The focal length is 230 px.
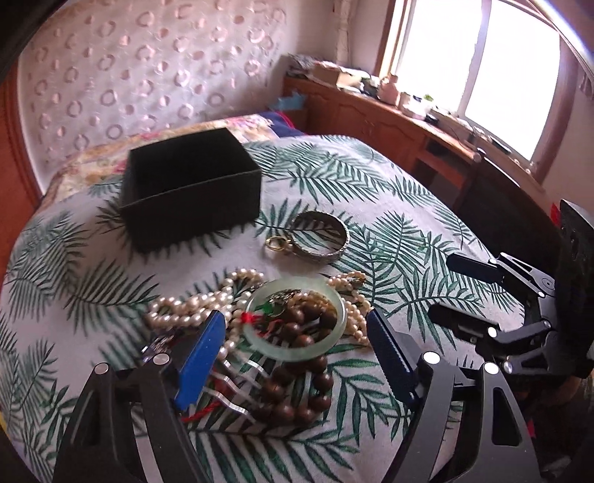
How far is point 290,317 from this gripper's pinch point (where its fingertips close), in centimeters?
2.7

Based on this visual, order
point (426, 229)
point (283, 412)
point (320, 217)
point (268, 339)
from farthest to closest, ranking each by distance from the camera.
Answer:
1. point (426, 229)
2. point (320, 217)
3. point (268, 339)
4. point (283, 412)

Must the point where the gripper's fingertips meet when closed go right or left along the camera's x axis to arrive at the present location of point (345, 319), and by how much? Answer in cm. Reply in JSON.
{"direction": "right", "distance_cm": 3.2}

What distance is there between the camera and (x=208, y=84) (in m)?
1.453

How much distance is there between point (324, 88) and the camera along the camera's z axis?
1.437 m

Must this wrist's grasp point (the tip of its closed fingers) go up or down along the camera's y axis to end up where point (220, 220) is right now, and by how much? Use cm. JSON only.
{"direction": "up", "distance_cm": 6.5}

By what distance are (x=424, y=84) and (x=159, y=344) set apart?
6.703 ft

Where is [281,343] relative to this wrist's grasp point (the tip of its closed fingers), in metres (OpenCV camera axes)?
(-0.011, 0.029, 0.021)

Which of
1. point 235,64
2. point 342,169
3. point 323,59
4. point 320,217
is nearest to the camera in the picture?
point 320,217

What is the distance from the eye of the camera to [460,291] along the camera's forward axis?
0.206 meters

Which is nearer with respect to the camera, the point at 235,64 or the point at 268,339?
the point at 268,339

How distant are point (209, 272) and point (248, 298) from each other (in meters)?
0.047

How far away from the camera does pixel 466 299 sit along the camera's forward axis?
19.9 centimetres

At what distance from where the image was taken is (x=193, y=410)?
0.110 metres

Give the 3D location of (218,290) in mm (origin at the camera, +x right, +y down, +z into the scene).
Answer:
(-62, 30, 172)

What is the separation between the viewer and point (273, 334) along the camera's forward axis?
0.152m

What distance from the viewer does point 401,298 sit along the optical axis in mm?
192

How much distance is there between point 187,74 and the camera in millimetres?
1286

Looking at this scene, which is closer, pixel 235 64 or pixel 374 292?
pixel 374 292

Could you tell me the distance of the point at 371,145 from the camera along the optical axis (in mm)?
1332

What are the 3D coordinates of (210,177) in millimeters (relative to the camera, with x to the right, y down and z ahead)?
(-112, -97, 270)

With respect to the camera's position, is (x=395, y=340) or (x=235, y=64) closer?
(x=395, y=340)

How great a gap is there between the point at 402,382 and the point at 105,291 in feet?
0.735

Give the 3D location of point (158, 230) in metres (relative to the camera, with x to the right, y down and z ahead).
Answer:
(-0.119, -0.019, 0.171)

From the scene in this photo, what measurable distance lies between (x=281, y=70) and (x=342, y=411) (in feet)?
7.914

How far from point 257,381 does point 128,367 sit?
0.097 metres

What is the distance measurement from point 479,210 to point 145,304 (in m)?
0.836
